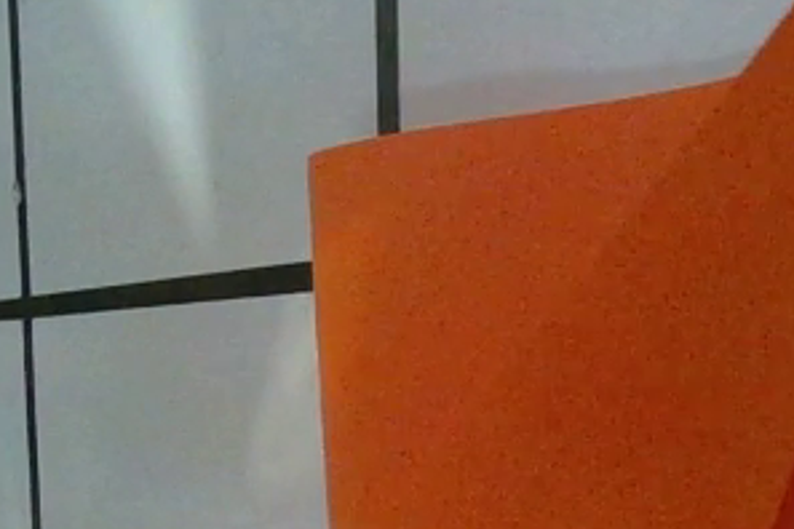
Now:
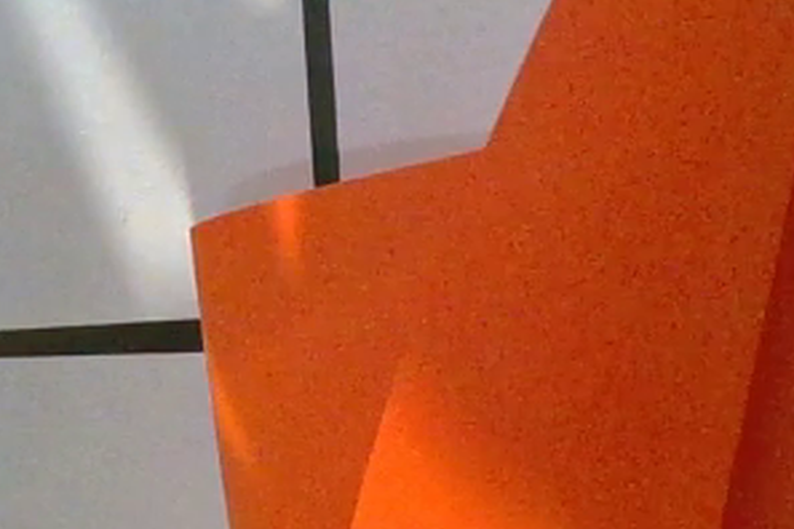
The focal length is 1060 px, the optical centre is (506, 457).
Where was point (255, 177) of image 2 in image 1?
[328, 136]
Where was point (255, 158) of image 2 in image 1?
[329, 120]
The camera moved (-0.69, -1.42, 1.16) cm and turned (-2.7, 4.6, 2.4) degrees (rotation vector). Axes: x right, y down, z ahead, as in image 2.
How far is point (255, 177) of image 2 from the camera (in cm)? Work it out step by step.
Match in image 1: (328, 136)
Lens distortion: small
Corrected for the turn = (328, 136) rotated by (2.7, -4.6, -2.4) degrees = (221, 84)
Disparity in y = 84 - 177 = -93 px
Pixels from centre = 84 - 457 = -373 px
Depth = (focal length * move down - pixels from centre * move ahead) / disparity = (1060 * (-1.42) - (-373) * 1.16) / (-93) = (-1505.2 - (-432.68)) / (-93) = -1072.52 / (-93) = 11.5 cm
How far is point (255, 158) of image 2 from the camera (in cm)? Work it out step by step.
Match in image 1: (329, 120)
Lens distortion: small
Corrected for the turn = (329, 120) rotated by (2.7, -4.6, -2.4) degrees = (221, 67)
Disparity in y = 67 - 158 = -91 px
Pixels from centre = 67 - 457 = -390 px
Depth = (focal length * move down - pixels from centre * move ahead) / disparity = (1060 * (-1.42) - (-390) * 1.16) / (-91) = (-1505.2 - (-452.4)) / (-91) = -1052.8 / (-91) = 11.6 cm
